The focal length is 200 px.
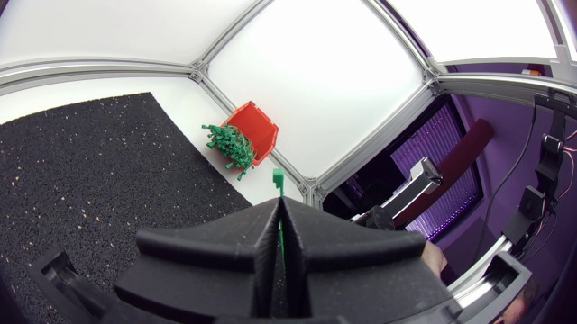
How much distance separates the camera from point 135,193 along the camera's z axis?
0.25m

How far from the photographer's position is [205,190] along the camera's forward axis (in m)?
0.39

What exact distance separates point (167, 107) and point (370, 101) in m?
0.72

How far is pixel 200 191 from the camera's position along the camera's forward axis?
1.231ft

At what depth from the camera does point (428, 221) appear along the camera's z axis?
2577mm

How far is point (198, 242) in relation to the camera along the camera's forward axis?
39mm

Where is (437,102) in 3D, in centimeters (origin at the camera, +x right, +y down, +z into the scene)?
(213.5, -60.5, 212.1)

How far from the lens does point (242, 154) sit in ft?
1.53

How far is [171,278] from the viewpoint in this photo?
0.103 ft

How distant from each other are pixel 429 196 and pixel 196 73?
2.45 meters

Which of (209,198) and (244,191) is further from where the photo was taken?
(244,191)

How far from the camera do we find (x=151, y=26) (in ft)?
1.29

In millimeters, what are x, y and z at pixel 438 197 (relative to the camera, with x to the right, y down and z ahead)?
(1848, 593, 1805)

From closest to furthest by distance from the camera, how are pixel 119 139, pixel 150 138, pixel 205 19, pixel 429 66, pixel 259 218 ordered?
pixel 259 218
pixel 119 139
pixel 150 138
pixel 205 19
pixel 429 66

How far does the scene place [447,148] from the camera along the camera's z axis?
224.0 centimetres

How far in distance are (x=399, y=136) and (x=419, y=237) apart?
273.6 cm

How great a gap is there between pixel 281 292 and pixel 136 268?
397mm

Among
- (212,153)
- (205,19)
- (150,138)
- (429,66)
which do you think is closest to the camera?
(150,138)

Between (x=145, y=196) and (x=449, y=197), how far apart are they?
3.74m

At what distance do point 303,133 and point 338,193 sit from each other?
0.80 meters

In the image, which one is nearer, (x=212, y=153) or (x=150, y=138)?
(x=150, y=138)

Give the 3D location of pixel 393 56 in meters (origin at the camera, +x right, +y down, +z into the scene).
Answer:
(0.464, -0.371, 0.685)
